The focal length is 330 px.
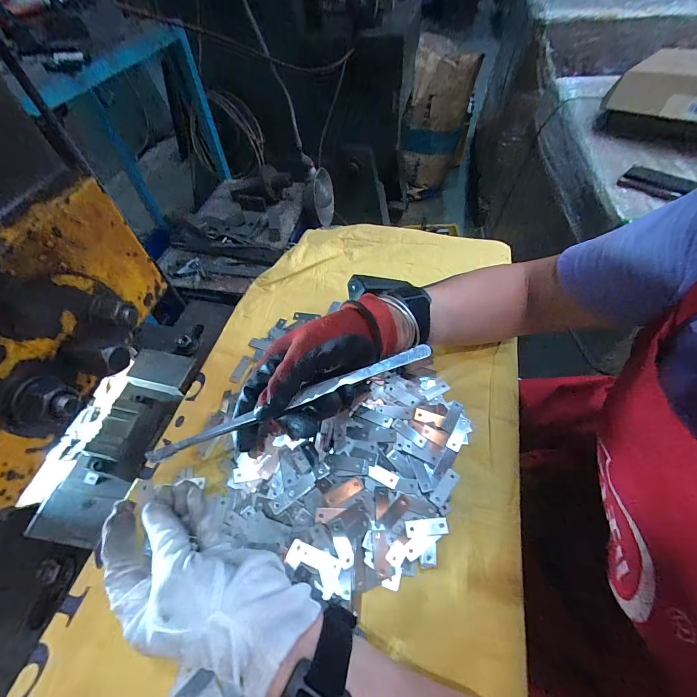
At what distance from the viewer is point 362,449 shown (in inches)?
12.35

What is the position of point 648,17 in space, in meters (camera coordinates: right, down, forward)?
(0.774, -0.853, 0.862)

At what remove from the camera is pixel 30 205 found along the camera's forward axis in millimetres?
170

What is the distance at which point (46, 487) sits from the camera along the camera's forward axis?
1.114 ft

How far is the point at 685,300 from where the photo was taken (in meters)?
0.22

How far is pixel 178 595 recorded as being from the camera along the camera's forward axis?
19.3 cm

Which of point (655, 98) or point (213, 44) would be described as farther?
point (213, 44)

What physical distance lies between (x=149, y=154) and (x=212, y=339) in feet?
7.02

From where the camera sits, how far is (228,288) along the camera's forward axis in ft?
2.59

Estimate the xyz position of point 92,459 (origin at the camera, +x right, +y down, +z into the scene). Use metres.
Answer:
(-0.238, 0.104, 0.311)

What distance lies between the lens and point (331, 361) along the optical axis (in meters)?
0.27

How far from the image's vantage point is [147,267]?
0.784 ft

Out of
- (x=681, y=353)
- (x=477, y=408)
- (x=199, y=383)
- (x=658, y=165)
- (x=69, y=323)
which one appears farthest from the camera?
(x=658, y=165)

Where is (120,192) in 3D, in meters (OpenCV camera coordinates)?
(-0.775, -0.530, 1.137)

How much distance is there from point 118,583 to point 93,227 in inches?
8.95

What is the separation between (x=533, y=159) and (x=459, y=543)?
1.25 m

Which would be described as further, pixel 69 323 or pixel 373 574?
pixel 373 574

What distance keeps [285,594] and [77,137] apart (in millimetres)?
1295

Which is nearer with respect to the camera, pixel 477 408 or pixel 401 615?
pixel 401 615

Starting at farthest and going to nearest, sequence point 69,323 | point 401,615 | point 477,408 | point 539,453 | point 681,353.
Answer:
1. point 539,453
2. point 477,408
3. point 401,615
4. point 681,353
5. point 69,323

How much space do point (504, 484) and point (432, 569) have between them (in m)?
0.10

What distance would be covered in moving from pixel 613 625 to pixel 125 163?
1548 millimetres

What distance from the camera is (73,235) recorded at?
185mm
